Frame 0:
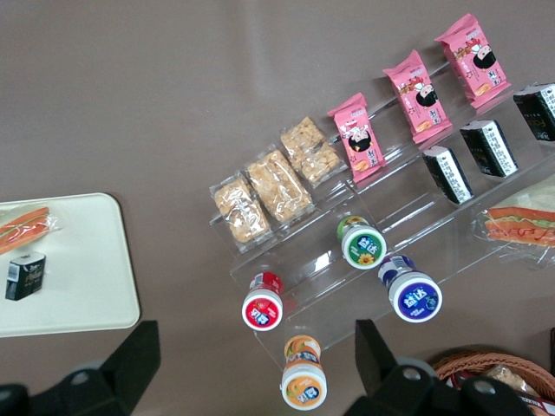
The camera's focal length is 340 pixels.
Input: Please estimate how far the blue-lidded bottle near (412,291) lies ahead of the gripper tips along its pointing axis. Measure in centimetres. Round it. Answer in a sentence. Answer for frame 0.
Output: That'd be 21cm.
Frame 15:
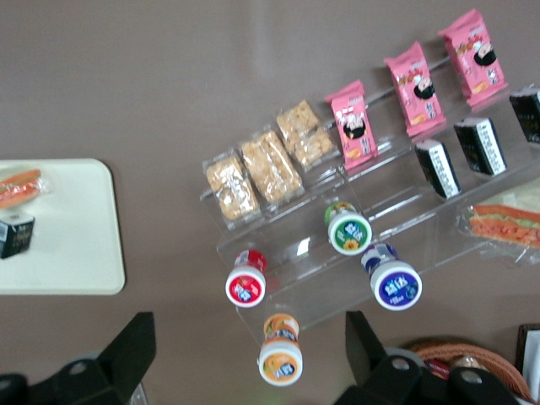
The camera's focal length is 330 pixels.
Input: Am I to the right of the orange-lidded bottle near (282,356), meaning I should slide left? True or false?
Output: false
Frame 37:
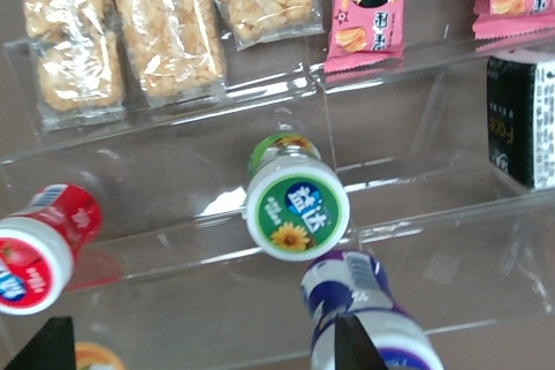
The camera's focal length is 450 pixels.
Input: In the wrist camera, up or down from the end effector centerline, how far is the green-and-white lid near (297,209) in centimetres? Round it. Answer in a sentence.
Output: It's 2cm up.
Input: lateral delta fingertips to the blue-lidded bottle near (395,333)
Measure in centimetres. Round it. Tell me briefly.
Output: Looks like 8cm right.
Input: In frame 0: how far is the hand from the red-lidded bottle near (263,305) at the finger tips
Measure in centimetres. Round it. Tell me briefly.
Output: roughly 30cm
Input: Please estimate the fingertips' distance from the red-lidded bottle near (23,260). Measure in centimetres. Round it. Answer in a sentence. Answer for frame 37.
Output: The gap is 14cm.
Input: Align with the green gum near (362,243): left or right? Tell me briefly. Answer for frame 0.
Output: Right, no doubt.
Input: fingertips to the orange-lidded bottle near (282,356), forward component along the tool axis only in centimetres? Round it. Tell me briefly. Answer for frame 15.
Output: Roughly 22cm ahead of the tips.
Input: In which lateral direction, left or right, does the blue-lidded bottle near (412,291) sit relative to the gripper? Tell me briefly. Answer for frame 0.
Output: Looks like right.
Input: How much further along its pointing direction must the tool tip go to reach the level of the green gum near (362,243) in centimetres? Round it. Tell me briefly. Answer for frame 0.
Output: 27cm from the fingertips.
